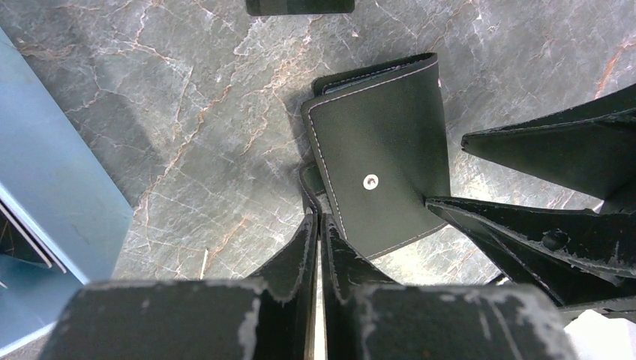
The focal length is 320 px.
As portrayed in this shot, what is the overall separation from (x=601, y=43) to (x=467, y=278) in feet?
0.630

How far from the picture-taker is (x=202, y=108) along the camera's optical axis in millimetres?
156

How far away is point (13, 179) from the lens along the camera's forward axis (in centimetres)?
8.7

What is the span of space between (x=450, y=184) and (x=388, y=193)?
0.045m

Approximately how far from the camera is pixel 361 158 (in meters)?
0.171

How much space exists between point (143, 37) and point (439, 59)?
0.153m

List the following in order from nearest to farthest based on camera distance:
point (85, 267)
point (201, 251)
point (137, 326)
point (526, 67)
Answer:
point (137, 326) → point (85, 267) → point (201, 251) → point (526, 67)

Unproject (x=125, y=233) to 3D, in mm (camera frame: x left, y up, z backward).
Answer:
(84, -22, -137)

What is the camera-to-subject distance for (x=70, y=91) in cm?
13.8

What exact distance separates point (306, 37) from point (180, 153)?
85 mm

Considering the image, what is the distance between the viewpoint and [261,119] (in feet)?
0.546

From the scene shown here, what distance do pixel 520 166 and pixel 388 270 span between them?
0.107 meters

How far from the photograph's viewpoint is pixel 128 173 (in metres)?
0.155

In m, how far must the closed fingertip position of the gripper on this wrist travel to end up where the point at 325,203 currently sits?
0.033

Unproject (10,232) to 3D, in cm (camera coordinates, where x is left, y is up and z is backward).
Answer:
(13.8, -2.3, -14.2)

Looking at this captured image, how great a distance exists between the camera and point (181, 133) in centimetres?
15.7

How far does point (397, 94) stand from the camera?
166 millimetres

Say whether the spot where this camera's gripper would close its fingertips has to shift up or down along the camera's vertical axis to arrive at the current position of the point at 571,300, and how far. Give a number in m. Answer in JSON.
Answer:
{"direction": "down", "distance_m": 0.032}

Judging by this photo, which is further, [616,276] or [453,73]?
[453,73]

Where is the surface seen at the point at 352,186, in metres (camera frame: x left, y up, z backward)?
(-0.016, -0.003, -0.175)

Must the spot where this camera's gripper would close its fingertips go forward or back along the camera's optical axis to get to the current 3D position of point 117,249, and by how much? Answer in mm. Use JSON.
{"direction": "back", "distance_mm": 27}

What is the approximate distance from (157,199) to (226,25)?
0.091m

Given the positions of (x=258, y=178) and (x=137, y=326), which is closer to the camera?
(x=137, y=326)

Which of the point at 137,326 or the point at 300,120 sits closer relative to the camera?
the point at 137,326

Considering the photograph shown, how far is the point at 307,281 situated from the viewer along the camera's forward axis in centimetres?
7.8

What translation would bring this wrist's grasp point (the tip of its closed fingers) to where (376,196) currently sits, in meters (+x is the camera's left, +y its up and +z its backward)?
(-0.032, 0.010, -0.033)

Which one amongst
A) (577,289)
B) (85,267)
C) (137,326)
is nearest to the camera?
(137,326)
